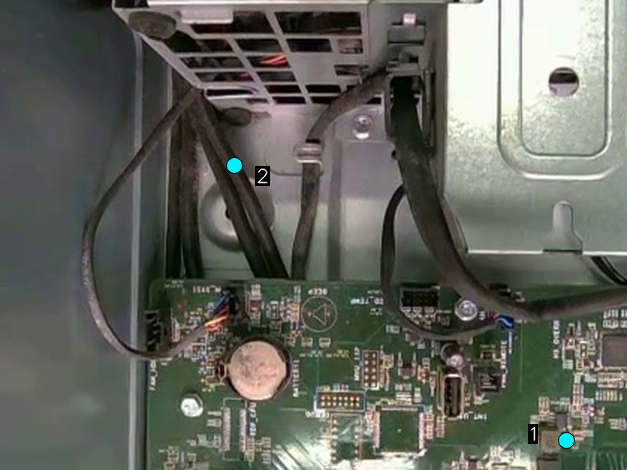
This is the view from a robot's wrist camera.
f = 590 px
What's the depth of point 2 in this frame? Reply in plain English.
Around 216mm.

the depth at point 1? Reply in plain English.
Its depth is about 193mm.

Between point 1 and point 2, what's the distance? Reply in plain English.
Estimated: 150mm.

